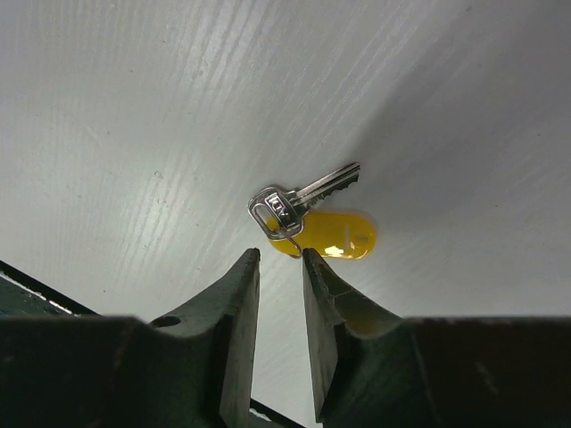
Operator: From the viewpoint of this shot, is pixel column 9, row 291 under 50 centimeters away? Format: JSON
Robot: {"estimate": true}
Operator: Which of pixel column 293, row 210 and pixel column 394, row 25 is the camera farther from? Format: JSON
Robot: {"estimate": "pixel column 293, row 210"}
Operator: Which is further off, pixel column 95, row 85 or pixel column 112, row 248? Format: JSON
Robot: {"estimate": "pixel column 112, row 248"}
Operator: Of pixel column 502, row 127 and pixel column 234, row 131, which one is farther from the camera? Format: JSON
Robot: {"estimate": "pixel column 234, row 131"}
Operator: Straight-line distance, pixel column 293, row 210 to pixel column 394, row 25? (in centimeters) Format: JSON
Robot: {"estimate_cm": 7.8}
